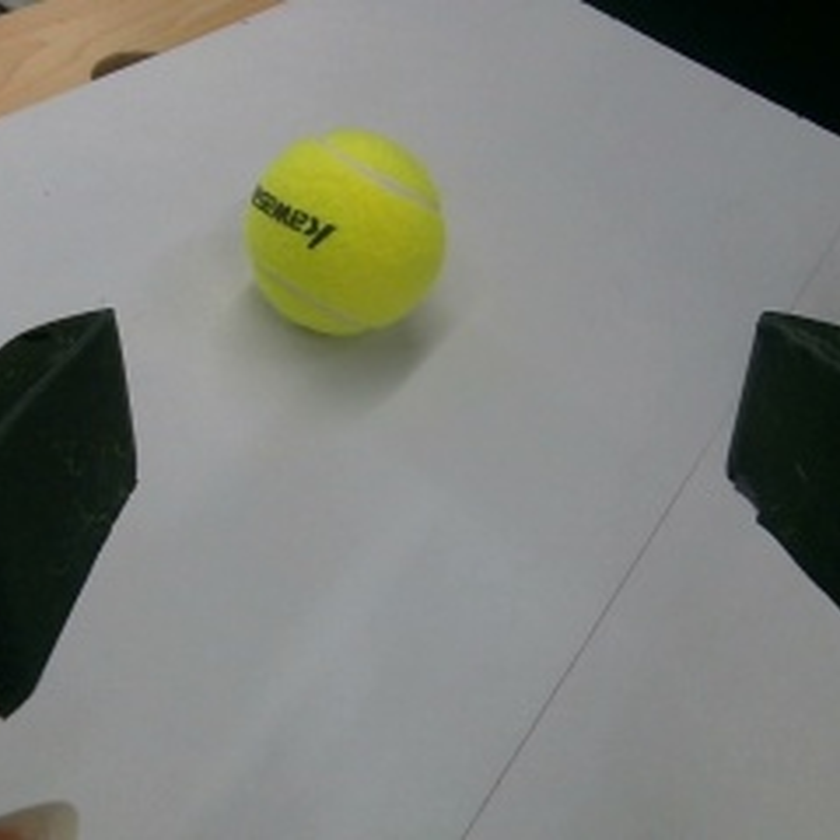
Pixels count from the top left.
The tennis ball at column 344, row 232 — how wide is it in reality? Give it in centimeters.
The width of the tennis ball at column 344, row 232 is 6.0 centimeters.
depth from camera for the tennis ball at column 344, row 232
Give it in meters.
The estimated depth of the tennis ball at column 344, row 232 from the camera is 0.226 meters.
